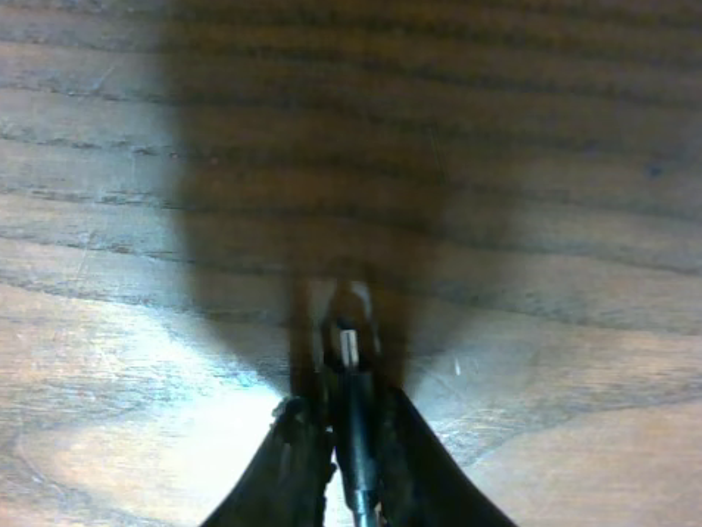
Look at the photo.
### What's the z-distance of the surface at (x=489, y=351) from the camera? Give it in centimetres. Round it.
Approximately 9 centimetres

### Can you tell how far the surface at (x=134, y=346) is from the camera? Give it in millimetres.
Approximately 88 millimetres

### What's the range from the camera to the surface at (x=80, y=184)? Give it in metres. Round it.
Approximately 0.07 metres

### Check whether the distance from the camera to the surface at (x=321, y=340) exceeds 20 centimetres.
No

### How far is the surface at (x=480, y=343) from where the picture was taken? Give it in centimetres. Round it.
Approximately 9 centimetres

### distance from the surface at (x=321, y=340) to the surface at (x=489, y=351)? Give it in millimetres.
Approximately 31 millimetres

